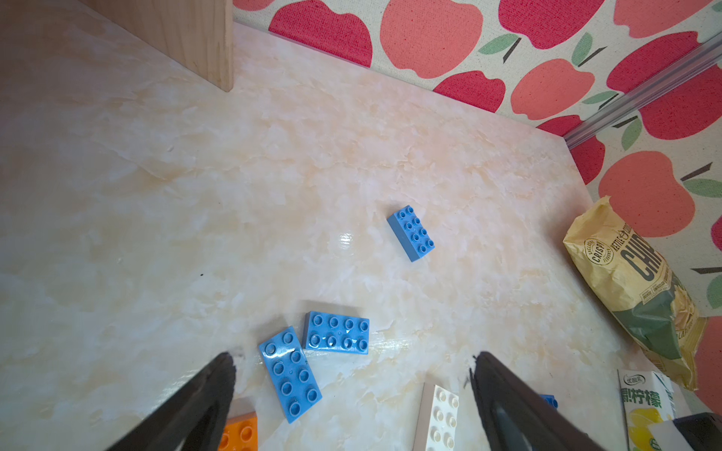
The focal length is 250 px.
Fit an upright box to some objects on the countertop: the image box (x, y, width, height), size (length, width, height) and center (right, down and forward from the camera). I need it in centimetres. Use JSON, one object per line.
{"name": "blue toy brick", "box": [387, 206, 48, 56], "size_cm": [6.2, 3.2, 2.1], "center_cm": [6.4, 1.1, 33.8]}

